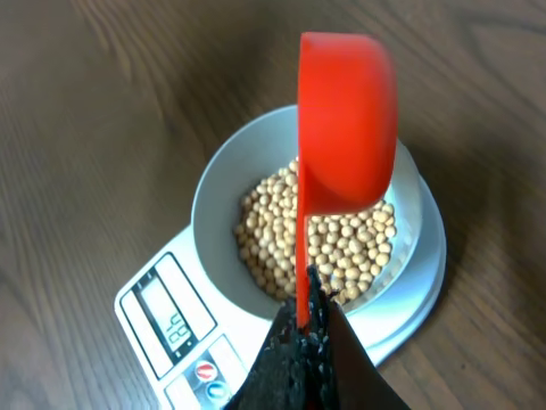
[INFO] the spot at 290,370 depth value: 0.068 m
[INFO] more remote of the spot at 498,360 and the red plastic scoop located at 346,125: the spot at 498,360
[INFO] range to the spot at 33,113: 0.414 m
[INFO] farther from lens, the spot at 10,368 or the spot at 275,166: the spot at 10,368
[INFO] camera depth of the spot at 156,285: 0.269 m
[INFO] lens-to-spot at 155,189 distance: 0.326 m
